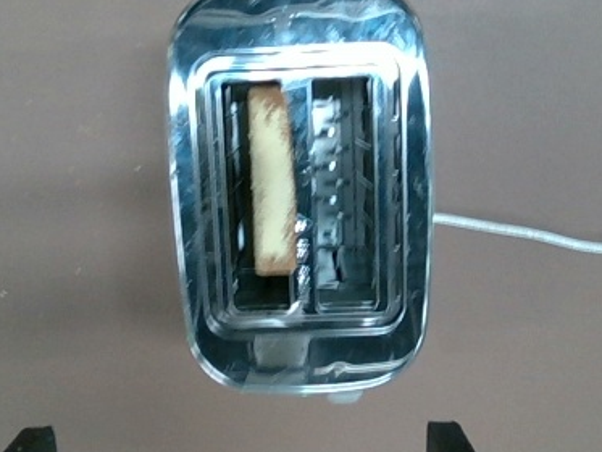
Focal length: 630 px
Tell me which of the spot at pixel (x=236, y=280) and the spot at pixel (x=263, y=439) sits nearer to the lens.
The closer one is the spot at pixel (x=236, y=280).
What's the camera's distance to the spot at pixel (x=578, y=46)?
The spot at pixel (x=578, y=46) sits about 52.7 centimetres away.
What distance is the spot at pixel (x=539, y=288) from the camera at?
Maybe 57.0 centimetres.
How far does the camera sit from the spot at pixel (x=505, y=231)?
Roughly 55.7 centimetres from the viewpoint.
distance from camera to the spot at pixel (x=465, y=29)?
Close to 52.4 centimetres.
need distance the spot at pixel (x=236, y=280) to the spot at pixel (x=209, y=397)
~24.3 centimetres
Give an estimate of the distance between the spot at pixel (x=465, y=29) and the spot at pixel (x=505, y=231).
~17.8 centimetres
